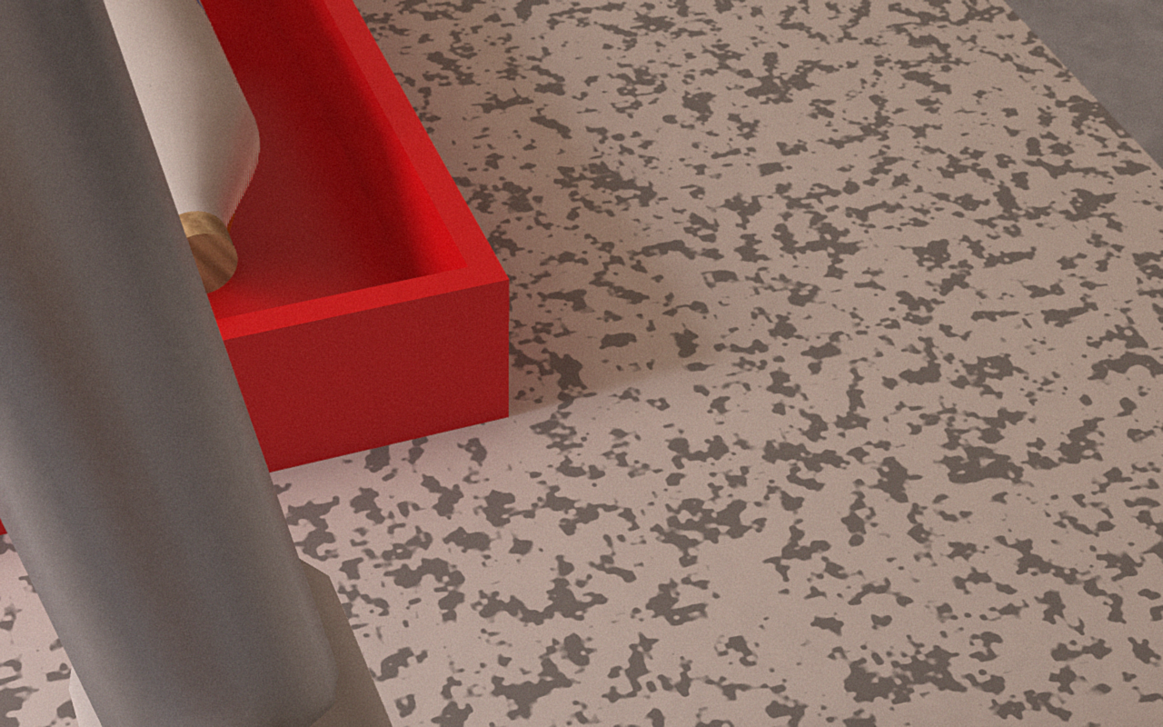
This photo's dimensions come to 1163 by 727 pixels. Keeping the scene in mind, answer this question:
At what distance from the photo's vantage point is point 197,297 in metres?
0.51

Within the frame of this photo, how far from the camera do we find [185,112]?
88.6cm

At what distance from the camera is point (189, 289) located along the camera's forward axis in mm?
507

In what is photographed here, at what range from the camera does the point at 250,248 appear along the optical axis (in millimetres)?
1004

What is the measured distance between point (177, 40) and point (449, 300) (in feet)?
0.55

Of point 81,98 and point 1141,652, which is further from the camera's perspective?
point 1141,652

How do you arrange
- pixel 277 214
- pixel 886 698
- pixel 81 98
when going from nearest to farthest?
1. pixel 81 98
2. pixel 886 698
3. pixel 277 214

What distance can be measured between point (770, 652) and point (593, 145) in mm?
341

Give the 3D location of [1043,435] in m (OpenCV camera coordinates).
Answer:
(0.197, 0.031, 0.924)

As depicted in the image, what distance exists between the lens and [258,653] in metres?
0.57

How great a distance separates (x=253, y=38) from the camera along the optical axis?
1141 millimetres

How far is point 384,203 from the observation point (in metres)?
1.00

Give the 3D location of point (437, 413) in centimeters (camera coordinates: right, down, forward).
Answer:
(-6.0, 2.1, 90.8)

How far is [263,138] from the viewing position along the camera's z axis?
107.1 cm

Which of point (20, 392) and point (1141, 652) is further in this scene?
point (1141, 652)

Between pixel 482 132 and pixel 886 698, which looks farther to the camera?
pixel 482 132

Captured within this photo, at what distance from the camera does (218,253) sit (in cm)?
86.1

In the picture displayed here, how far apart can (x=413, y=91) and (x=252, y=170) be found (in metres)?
0.20

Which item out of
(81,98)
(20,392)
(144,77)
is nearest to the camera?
(81,98)

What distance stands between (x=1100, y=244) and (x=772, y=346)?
0.18m

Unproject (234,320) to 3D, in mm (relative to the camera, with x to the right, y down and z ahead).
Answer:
(-136, -17, 851)

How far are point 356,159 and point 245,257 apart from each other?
80 mm

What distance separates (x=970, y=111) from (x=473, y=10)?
273 millimetres
